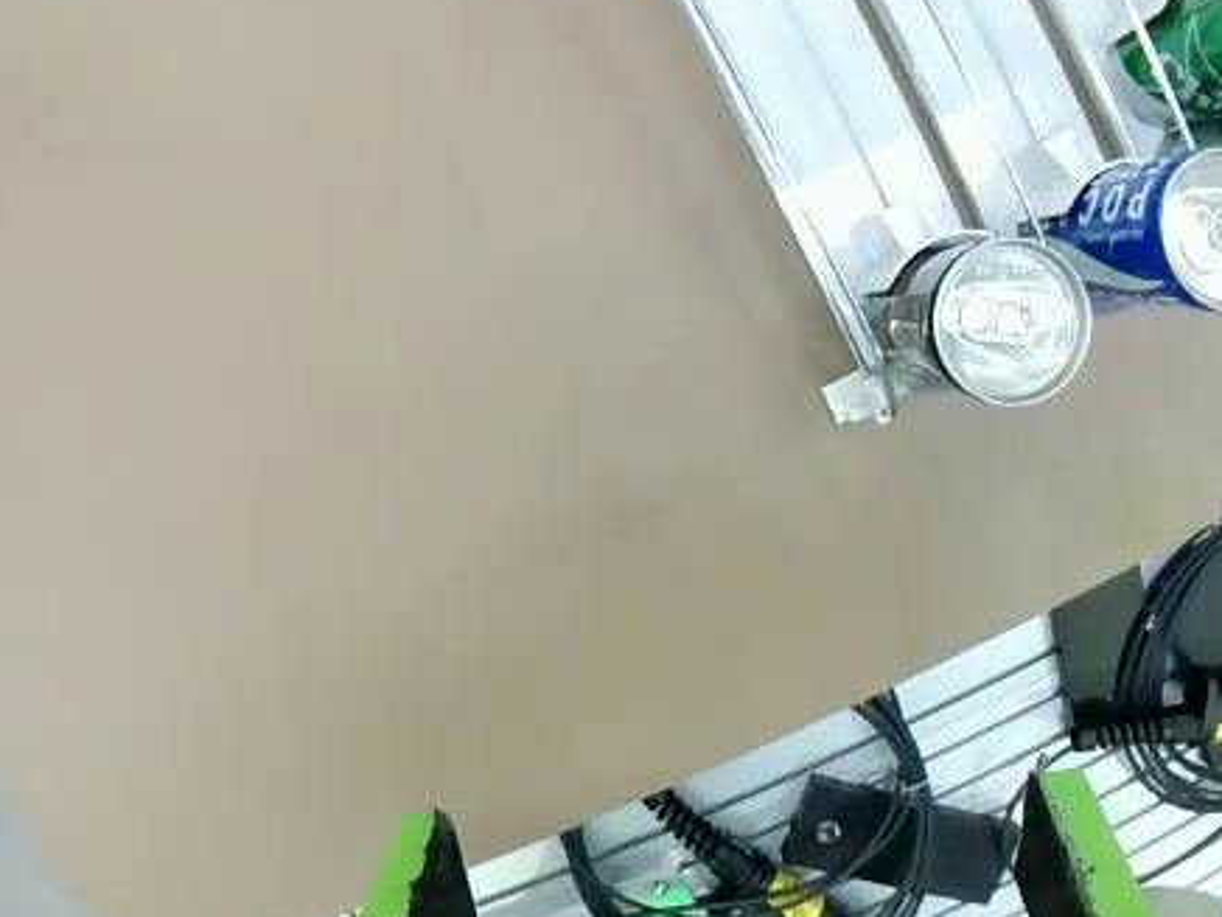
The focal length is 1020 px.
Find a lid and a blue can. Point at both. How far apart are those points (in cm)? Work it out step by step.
Lid: at (1010, 304), depth ≈ 29.5 cm
Blue can: at (1189, 231), depth ≈ 27.3 cm
Difference across the image ≈ 5.8 cm
Depth difference = 29.5 - 27.3 = 2.2 cm
Distance = sqrt(difference across the image^2 + depth difference^2) = sqrt(5.8^2 + 2.2^2) = 6.2 cm
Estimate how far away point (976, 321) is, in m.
0.30
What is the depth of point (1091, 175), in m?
0.35
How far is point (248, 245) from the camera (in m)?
0.41
